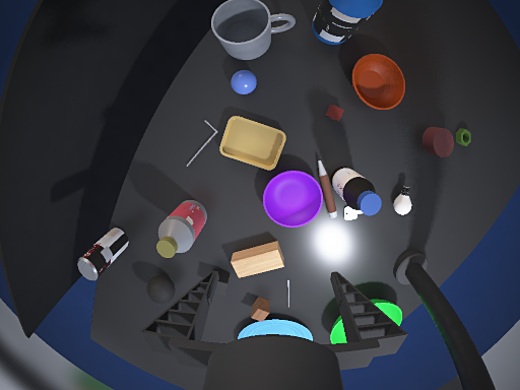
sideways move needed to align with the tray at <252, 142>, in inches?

1.5 in left, approximately.

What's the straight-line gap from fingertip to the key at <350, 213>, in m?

0.285 m away.

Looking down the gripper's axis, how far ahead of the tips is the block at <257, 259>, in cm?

About 20.6 cm along the axis.

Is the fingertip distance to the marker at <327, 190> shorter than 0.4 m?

Yes

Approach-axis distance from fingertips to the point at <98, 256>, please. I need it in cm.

13.0 cm ahead.

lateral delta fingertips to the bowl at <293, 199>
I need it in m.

0.031 m right, roughly.

